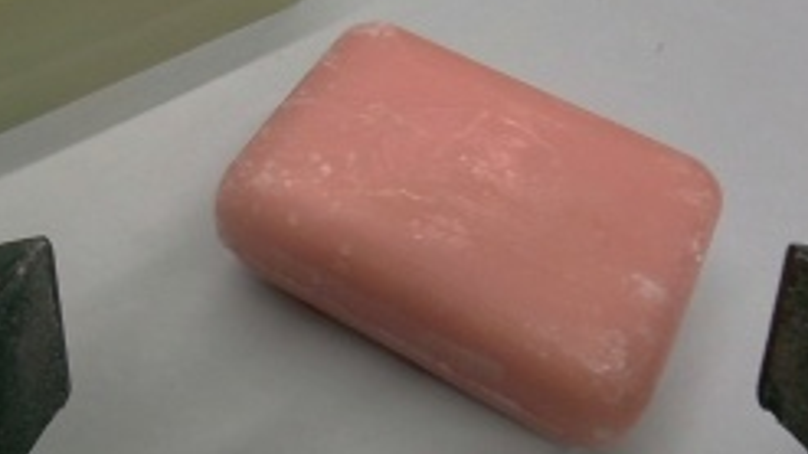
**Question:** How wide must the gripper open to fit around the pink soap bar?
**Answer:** ~52 mm.

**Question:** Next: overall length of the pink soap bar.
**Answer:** ~74 mm.

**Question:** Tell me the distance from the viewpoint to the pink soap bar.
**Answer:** ~113 mm.

